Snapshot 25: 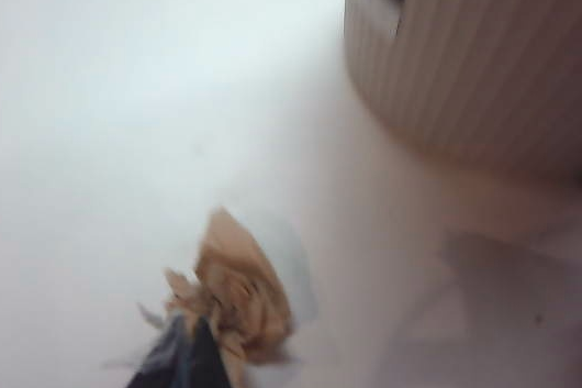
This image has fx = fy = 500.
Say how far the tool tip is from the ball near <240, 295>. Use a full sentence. The distance separating the ball near <240, 295> from the fingertips is 13.5 centimeters.
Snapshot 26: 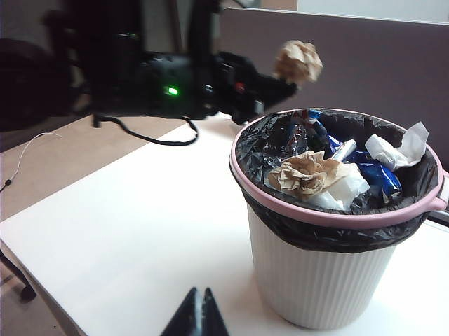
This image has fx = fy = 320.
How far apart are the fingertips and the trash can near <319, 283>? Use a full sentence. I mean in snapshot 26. The separation between the fingertips and the trash can near <319, 283> measures 34.2 centimeters.
